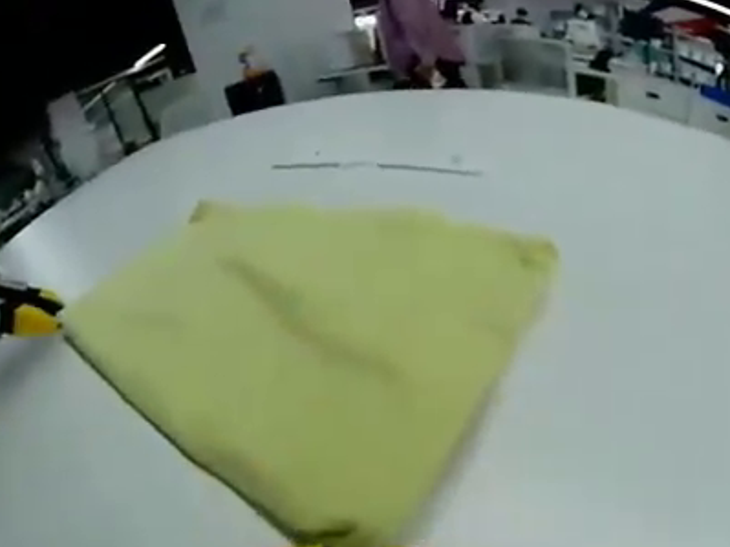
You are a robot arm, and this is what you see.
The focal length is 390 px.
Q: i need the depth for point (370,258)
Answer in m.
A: About 0.25 meters
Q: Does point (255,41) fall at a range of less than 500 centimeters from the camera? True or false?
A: True
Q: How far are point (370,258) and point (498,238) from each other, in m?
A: About 0.09 meters
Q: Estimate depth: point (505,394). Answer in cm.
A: About 16 centimeters
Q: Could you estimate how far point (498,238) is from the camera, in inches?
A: About 10 inches
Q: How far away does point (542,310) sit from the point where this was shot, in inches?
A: About 8 inches
